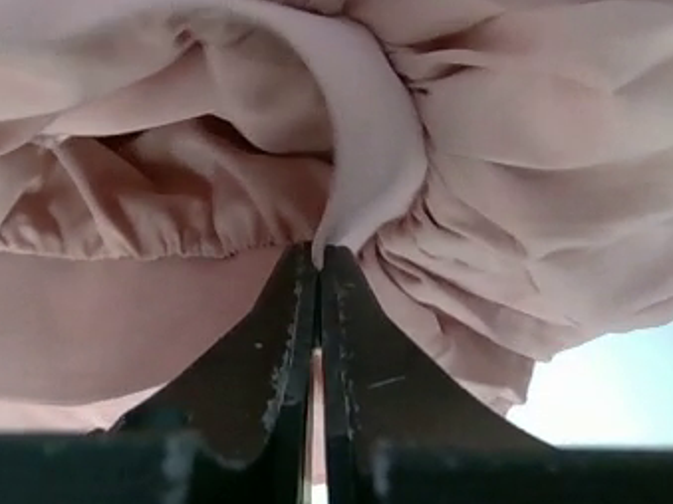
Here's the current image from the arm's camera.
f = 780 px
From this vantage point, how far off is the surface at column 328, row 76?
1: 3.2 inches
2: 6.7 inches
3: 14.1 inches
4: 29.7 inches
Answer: 2
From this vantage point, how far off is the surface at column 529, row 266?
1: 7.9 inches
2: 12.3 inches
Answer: 1
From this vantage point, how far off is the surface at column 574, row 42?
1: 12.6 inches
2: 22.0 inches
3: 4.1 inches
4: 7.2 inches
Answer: 4
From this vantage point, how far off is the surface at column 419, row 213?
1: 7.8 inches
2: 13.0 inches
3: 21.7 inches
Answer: 1
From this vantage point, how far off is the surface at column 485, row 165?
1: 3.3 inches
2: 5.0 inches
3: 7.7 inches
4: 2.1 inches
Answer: 3
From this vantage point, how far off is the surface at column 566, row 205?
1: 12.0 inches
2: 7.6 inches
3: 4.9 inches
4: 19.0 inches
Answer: 2
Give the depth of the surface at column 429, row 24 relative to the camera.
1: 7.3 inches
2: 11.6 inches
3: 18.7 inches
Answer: 1
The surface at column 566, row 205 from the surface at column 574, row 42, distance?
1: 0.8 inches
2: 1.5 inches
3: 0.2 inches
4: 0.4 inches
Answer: 2
